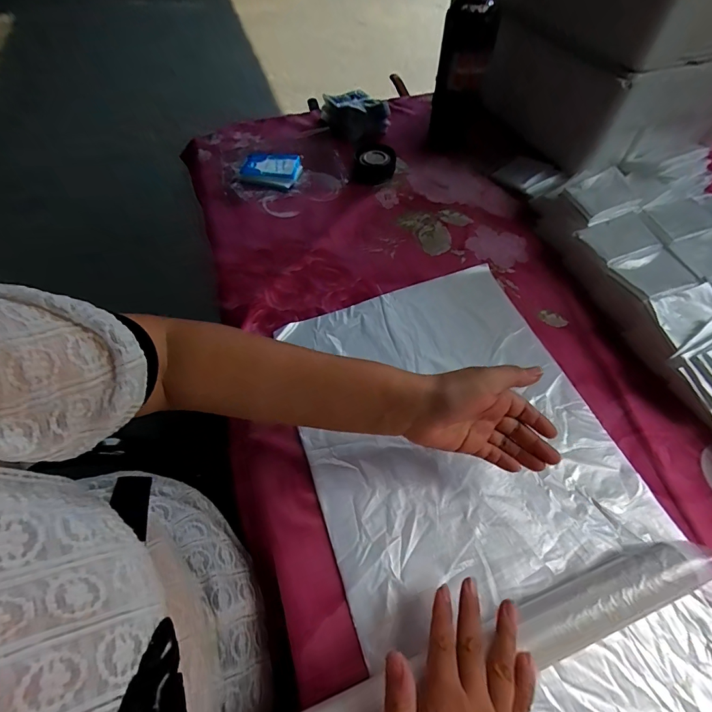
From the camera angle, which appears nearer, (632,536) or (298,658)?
(298,658)

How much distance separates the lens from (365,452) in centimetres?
39.8

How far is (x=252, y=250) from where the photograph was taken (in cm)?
56.3

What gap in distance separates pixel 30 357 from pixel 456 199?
56.2cm

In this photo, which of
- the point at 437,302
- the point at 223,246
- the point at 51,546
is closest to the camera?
the point at 51,546

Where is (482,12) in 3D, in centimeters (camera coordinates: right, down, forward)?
(16.4, -44.8, 51.1)

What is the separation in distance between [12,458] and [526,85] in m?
0.762

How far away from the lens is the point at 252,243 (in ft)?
1.845

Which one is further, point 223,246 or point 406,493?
point 223,246

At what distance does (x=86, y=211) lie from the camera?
97.9cm

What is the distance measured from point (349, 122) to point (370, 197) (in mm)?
175

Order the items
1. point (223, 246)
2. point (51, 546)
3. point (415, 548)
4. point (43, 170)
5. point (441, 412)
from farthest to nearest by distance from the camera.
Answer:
point (43, 170) → point (223, 246) → point (415, 548) → point (441, 412) → point (51, 546)

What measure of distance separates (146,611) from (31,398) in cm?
13.7

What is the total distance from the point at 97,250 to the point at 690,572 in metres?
1.314

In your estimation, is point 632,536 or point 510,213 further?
point 510,213

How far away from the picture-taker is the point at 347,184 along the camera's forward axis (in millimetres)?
614

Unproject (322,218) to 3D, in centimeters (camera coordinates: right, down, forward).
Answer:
(-5.0, -20.4, 58.0)

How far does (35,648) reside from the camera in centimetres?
17.7

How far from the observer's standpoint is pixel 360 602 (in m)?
0.329

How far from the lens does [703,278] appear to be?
1.492 ft

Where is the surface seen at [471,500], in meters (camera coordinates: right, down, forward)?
(0.110, 0.137, 0.372)

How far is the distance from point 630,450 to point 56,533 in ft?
1.578

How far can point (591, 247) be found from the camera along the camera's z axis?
502 mm
